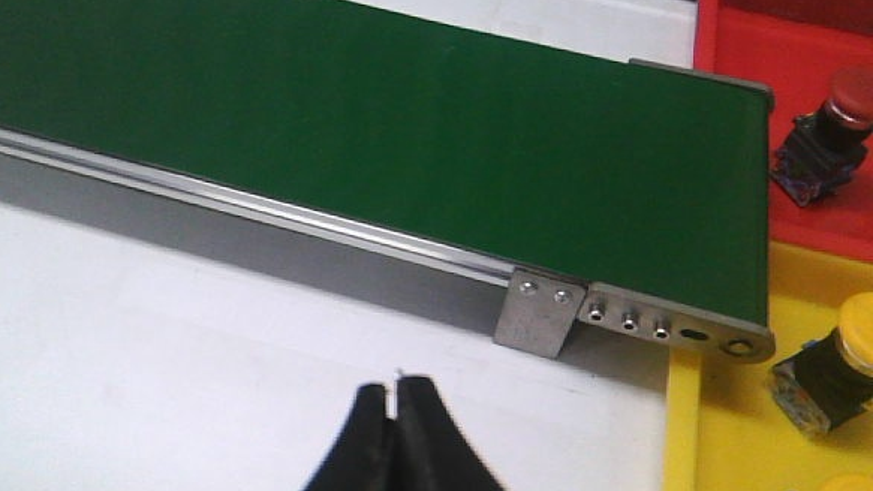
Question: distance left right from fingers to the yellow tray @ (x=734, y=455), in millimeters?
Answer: To be in line with the yellow tray @ (x=734, y=455), the fingertips should slide 159 millimeters right.

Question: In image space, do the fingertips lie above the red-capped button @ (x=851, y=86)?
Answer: No.

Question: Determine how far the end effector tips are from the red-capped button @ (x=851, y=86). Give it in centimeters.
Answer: The red-capped button @ (x=851, y=86) is located 38.2 centimeters from the end effector's fingertips.

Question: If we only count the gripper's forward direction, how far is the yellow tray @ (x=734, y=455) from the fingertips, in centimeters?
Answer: The remaining forward travel before the fingers are even with the yellow tray @ (x=734, y=455) is 19.7 centimeters.

